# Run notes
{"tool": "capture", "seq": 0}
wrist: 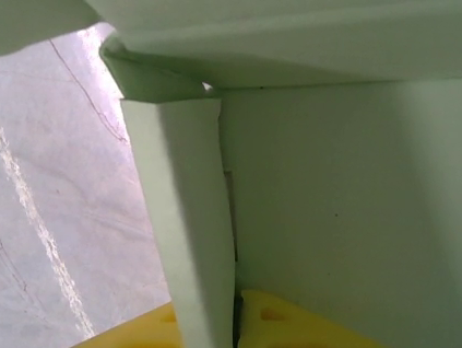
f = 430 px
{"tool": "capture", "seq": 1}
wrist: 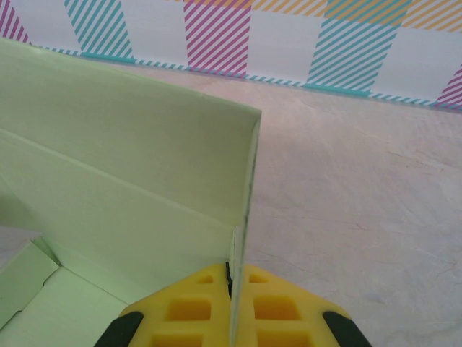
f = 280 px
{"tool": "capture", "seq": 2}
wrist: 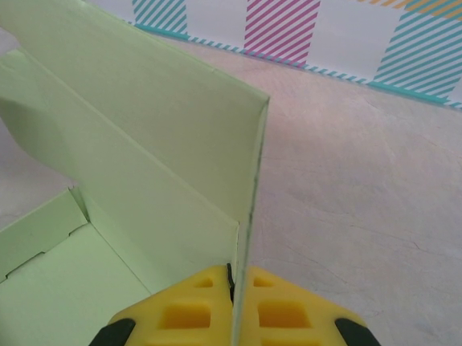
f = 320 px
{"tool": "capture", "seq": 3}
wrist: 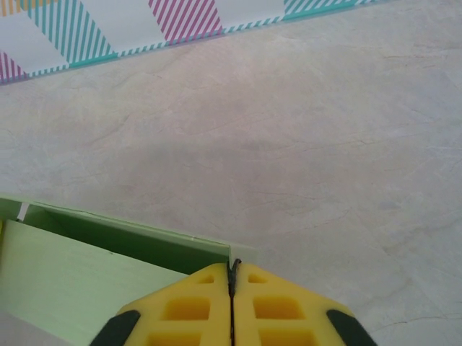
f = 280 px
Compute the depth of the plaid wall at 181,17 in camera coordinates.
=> 38.9 centimetres from the camera.
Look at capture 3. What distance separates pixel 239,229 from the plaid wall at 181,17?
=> It comes to 31.4 centimetres.
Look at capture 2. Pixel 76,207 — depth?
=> Close to 21.6 centimetres.
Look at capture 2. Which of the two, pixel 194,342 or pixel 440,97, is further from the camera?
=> It's pixel 440,97.
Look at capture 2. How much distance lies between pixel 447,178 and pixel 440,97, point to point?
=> Just about 14.5 centimetres.
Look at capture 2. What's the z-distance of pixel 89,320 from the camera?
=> I'd say 19.2 centimetres.
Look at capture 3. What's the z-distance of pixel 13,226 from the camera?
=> 15.1 centimetres.
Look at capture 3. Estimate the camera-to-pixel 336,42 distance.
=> Depth: 31.4 centimetres.
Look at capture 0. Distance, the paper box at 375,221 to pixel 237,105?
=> About 3.4 centimetres apart.
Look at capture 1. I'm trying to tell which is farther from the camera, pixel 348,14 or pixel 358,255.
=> Pixel 348,14 is the farther one.
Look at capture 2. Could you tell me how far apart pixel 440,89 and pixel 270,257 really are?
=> The distance is about 30.9 centimetres.
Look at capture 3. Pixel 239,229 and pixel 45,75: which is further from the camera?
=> It's pixel 45,75.
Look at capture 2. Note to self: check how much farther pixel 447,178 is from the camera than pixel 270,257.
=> Pixel 447,178 is farther by 5.5 centimetres.
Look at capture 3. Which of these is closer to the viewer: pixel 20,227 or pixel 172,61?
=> Pixel 20,227.
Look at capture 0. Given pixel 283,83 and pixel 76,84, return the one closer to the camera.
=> Pixel 283,83 is closer to the camera.
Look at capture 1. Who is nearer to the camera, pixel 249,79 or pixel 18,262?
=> Looks like pixel 18,262.
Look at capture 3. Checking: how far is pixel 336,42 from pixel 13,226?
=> About 33.5 centimetres apart.
